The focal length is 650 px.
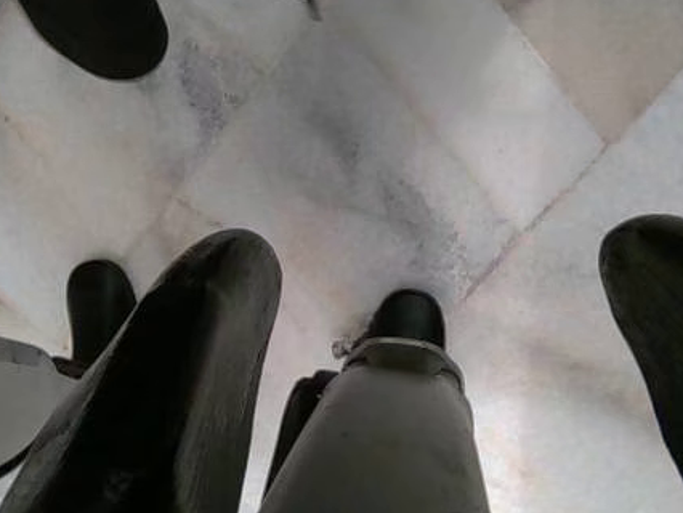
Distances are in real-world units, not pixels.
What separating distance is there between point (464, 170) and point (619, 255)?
0.50 meters

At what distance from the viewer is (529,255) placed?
1.935 feet

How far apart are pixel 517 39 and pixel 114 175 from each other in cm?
39.7

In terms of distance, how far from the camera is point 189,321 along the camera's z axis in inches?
2.74

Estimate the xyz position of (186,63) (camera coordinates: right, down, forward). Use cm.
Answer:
(-14.6, -18.3, 60.4)

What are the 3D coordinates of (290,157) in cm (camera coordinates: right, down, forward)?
(-4.7, -9.3, 60.4)

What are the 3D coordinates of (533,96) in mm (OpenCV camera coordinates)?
(172, -143, 575)

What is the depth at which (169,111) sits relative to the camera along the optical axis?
0.61 meters

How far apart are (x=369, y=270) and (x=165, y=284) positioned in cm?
53.3

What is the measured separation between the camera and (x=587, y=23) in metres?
0.56

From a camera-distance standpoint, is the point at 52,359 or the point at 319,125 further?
the point at 319,125

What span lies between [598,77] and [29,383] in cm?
51.1

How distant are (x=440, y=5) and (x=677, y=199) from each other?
273mm

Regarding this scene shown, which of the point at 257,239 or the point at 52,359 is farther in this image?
the point at 52,359

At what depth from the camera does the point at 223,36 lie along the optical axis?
1.961ft

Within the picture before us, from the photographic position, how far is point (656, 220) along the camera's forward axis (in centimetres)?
9.5

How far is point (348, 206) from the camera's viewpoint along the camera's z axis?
23.76 inches

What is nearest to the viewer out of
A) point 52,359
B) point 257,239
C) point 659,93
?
point 257,239

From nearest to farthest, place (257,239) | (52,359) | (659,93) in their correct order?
(257,239) < (52,359) < (659,93)

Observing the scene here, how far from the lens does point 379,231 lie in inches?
23.76

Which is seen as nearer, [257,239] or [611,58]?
[257,239]

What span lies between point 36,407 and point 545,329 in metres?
0.42

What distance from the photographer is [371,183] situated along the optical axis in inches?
23.58
